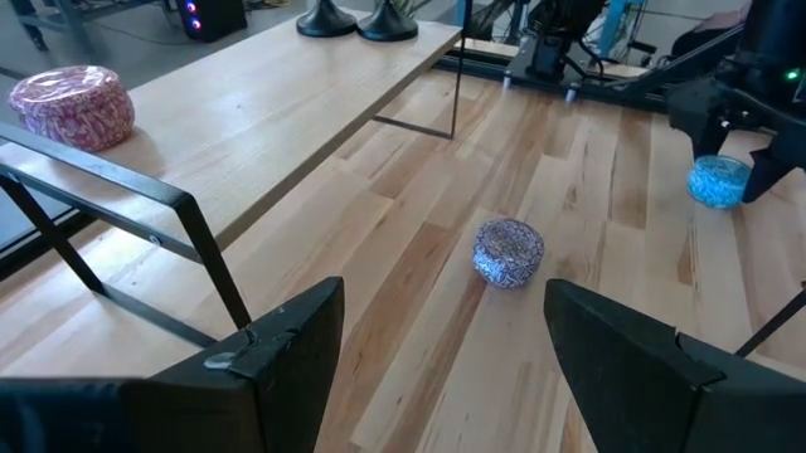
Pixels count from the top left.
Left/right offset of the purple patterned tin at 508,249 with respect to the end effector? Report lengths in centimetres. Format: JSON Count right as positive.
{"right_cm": 8.0}
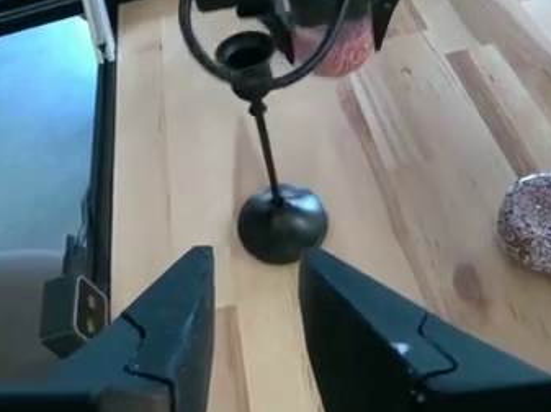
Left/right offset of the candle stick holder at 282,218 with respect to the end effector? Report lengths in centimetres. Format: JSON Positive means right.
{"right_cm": 3.8}
